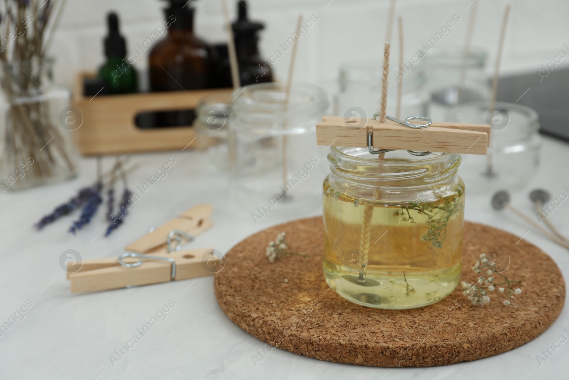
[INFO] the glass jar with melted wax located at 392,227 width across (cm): 8
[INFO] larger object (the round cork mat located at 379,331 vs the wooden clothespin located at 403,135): round cork mat
